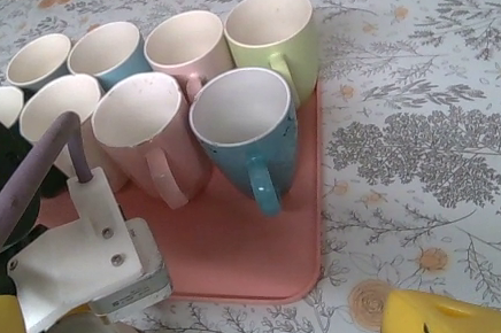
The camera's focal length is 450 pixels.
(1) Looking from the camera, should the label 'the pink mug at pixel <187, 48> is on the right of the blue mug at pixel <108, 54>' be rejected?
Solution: no
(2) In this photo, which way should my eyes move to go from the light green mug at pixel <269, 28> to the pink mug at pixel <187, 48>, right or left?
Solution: left
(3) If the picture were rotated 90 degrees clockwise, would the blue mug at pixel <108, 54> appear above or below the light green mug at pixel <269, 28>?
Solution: above
